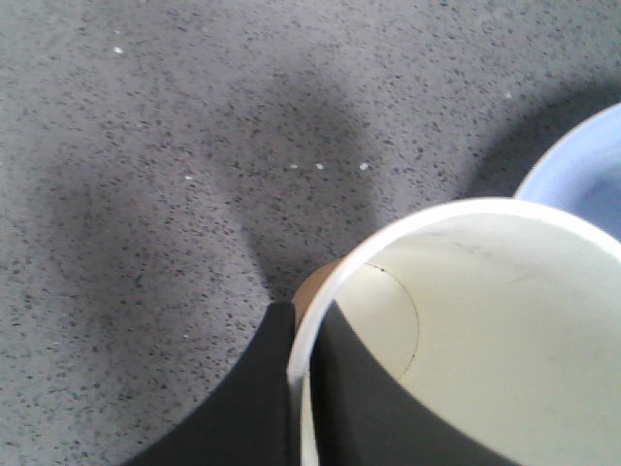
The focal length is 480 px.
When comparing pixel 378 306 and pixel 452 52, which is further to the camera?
pixel 452 52

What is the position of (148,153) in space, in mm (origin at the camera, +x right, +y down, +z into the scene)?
(-78, -31, 253)

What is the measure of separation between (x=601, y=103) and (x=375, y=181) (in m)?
0.13

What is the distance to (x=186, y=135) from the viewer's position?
0.26 m

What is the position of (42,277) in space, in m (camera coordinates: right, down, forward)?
(-0.127, 0.032, 0.242)

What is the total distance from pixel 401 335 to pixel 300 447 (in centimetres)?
13.0

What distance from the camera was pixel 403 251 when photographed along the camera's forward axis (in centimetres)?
16.3

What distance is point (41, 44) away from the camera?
0.859 feet

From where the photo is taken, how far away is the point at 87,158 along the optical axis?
0.25 meters

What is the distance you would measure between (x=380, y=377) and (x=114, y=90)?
0.23 m

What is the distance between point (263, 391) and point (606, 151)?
0.23 metres

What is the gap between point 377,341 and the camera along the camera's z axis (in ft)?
0.70

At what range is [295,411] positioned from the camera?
0.09 metres

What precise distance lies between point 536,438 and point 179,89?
222 millimetres

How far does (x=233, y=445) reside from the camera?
0.206 feet

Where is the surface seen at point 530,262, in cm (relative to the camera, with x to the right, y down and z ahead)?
(5.7, 1.2, 11.8)

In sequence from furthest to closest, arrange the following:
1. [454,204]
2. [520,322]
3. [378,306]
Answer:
[378,306] → [520,322] → [454,204]

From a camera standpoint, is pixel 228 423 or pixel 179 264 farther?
pixel 179 264

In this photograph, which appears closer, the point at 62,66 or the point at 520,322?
the point at 520,322

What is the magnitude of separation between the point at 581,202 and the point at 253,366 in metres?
0.22

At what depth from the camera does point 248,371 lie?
0.09 meters

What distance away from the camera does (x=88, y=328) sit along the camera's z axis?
23.9 centimetres

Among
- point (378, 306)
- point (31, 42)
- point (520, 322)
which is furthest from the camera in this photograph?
point (31, 42)
